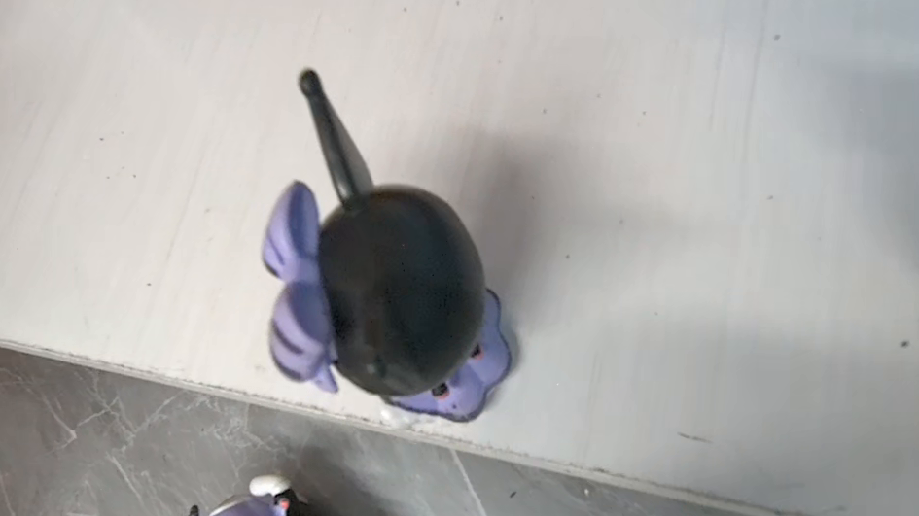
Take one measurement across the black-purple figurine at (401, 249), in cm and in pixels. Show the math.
Actual size ~ 3.6 cm
Edge pixels: (270, 221), (481, 267)
Apparent size = sqrt((481 - 270)**2 + (267 - 221)**2) = 216 px
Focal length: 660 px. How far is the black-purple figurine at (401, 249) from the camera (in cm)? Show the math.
Depth = focal length * actual size / apparent size = 660 * 3.6 / 216 = 11.0 cm
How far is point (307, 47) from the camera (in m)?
0.192
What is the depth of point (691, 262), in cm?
14.0
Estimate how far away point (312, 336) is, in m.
0.104
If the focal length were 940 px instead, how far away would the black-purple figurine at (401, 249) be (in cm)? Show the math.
Depth = focal length * actual size / apparent size = 940 * 3.6 / 216 = 15.7 cm
